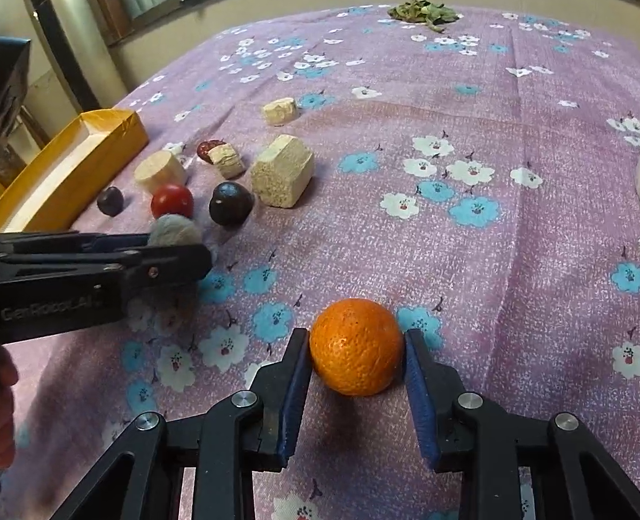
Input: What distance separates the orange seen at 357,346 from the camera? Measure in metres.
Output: 0.101
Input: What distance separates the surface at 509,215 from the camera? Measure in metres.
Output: 0.147
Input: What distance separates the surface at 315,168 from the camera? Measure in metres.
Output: 0.203
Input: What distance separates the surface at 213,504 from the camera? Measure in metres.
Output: 0.046
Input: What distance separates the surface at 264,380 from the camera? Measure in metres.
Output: 0.089
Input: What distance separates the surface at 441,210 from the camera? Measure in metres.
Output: 0.160
